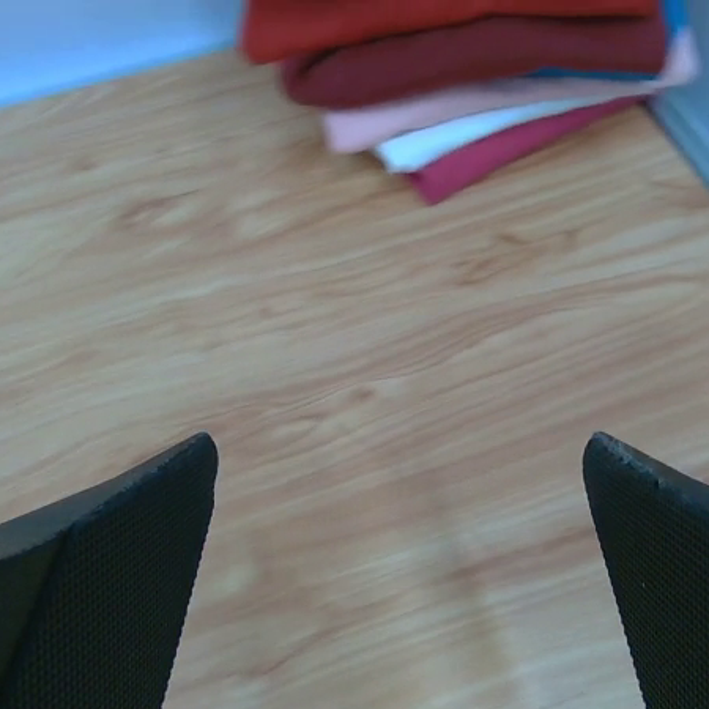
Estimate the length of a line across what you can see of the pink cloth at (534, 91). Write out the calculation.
True span: about 25.0 cm
Endpoints: (326, 140), (696, 54)
Span in pixels = sqrt((696 - 326)^2 + (140 - 54)^2) = 380 px
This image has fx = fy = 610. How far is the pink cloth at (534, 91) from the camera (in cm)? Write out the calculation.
Distance from the camera = focal length * true span / span in pixels = 610 * 25.0 / 380 = 40.1 cm
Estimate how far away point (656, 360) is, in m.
0.347
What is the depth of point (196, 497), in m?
0.136
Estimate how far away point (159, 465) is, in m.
0.123
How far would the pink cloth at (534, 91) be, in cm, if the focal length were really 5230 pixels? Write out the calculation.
Distance from the camera = focal length * true span / span in pixels = 5230 * 25.0 / 380 = 344.1 cm
